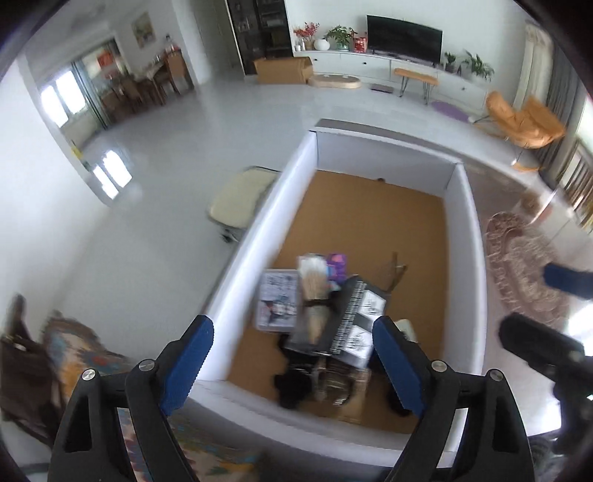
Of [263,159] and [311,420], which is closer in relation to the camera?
[311,420]

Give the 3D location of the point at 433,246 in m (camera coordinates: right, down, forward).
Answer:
(0.241, -0.019, 0.334)

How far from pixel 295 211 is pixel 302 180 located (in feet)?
0.199

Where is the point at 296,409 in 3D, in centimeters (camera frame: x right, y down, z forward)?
(0.7, 18.8, 23.9)

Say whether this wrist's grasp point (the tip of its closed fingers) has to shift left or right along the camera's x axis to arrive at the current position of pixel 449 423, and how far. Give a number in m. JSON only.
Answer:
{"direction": "right", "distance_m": 0.047}

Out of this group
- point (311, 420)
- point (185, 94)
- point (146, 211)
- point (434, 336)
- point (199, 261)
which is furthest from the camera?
point (185, 94)

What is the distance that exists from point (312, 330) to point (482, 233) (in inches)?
15.56

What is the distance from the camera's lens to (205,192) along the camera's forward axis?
1423 millimetres

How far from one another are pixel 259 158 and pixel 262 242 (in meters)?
1.414

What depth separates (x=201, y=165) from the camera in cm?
160.1

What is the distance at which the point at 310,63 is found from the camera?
6.689 feet

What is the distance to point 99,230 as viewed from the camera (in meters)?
1.391

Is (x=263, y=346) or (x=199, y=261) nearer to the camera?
(x=263, y=346)

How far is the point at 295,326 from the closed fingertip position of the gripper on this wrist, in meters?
0.144

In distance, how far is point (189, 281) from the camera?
1.096m

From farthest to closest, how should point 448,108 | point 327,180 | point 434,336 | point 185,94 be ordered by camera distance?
point 185,94 > point 448,108 > point 327,180 > point 434,336

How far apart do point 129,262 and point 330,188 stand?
1.355 metres

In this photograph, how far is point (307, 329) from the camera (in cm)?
25.2

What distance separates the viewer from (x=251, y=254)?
0.284m

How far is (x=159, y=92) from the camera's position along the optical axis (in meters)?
2.620

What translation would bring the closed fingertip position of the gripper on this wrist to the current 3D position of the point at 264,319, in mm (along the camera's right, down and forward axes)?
(-33, 42, 148)

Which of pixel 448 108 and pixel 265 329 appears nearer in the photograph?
pixel 265 329

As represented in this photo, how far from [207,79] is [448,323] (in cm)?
448.8

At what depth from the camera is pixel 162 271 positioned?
1136mm

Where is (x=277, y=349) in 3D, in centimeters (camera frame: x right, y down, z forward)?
(-1.8, 11.9, 28.1)

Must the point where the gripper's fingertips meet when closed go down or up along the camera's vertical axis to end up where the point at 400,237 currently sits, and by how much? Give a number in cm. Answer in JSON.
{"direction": "up", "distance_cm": 6.8}

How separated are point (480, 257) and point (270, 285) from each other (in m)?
0.276
